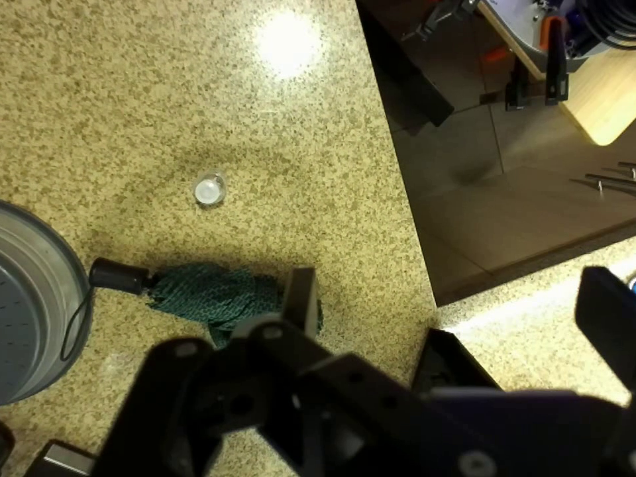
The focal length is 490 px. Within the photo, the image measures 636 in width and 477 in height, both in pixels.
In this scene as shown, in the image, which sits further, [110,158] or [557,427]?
[110,158]

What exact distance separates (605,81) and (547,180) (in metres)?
0.64

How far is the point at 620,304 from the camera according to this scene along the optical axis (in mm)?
129

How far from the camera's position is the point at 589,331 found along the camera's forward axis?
14.7 cm

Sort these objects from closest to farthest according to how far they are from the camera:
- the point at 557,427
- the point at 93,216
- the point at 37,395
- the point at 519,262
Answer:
the point at 557,427 → the point at 93,216 → the point at 37,395 → the point at 519,262

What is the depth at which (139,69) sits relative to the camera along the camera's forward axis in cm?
57.0

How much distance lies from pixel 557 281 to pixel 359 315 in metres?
0.30

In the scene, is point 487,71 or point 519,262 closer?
point 519,262

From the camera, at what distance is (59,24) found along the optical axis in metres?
0.55

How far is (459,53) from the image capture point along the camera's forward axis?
1.46 meters

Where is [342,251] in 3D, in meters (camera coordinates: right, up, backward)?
(0.034, -0.017, -0.647)

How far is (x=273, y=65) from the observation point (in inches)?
23.01

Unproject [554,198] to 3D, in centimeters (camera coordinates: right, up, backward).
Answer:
(54.0, 9.1, -106.5)

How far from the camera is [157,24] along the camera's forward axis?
56.1 cm

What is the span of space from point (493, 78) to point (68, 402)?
1.40 m

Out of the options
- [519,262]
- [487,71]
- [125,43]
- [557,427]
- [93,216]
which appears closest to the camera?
[557,427]

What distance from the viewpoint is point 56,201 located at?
594 millimetres

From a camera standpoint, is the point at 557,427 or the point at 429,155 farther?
the point at 429,155

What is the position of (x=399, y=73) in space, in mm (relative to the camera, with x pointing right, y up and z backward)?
(236, 473, -1381)

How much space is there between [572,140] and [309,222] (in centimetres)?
130.2

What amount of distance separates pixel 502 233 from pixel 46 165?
0.78 metres

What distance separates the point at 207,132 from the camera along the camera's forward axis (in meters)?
0.59

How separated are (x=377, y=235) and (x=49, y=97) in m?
0.41
